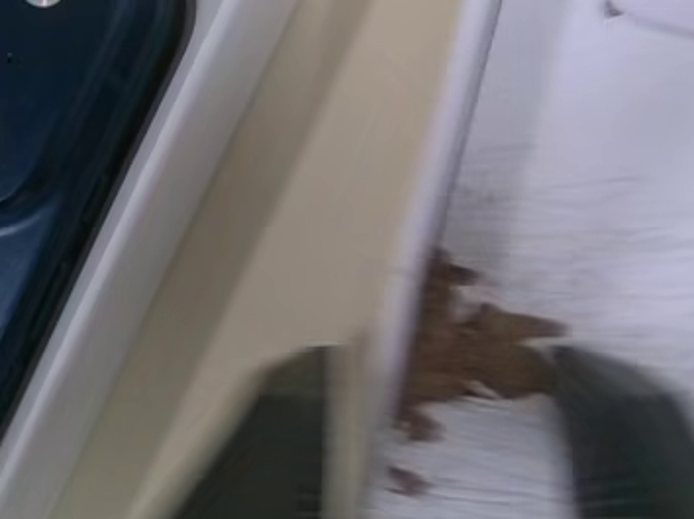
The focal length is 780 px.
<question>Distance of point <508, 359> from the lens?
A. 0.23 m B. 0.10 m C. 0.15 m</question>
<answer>B.</answer>
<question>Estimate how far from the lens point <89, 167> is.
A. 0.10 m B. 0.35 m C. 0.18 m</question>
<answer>A.</answer>
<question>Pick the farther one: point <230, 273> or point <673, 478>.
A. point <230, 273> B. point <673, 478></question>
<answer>A.</answer>
